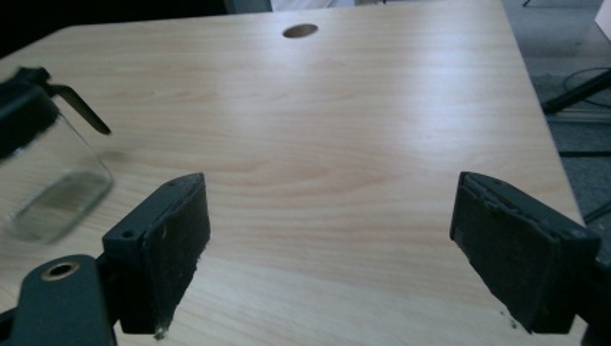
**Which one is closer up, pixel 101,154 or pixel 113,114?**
pixel 101,154

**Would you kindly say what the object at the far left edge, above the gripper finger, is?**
It is a clear container with a black top and a black handle-like part.

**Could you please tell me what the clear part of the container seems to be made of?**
Clear glass or plastic

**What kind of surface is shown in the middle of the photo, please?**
A light wood-grain tabletop

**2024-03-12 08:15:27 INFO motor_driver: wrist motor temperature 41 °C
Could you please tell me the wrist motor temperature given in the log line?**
The log line gives the wrist motor temperature as 41 °C.

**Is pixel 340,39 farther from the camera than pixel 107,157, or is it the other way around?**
pixel 340,39

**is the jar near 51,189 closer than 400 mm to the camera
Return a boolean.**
true

